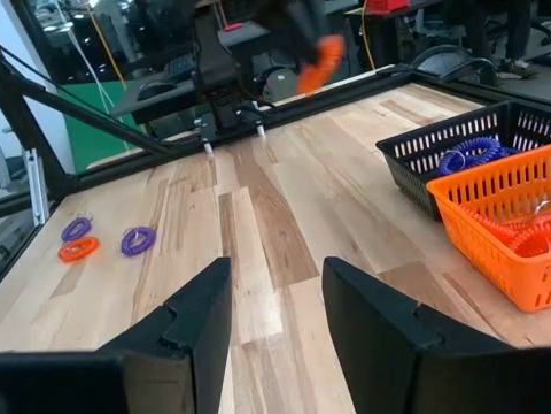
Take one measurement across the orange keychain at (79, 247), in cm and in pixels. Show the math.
Physical size ≈ 5.8 cm
Opposite edges: (58, 255), (97, 242)
Apparent size = √((97 − 58)² + (255 − 242)²) = 41 px
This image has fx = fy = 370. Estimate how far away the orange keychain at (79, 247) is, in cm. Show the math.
Depth = focal length × physical size ÷ apparent size = 370 × 5.8 ÷ 41 = 52.3 cm
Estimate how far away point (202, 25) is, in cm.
60.5
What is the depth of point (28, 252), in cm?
56.7
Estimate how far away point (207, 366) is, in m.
0.069
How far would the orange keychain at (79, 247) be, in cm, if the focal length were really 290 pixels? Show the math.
Depth = focal length × physical size ÷ apparent size = 290 × 5.8 ÷ 41 = 41.0 cm
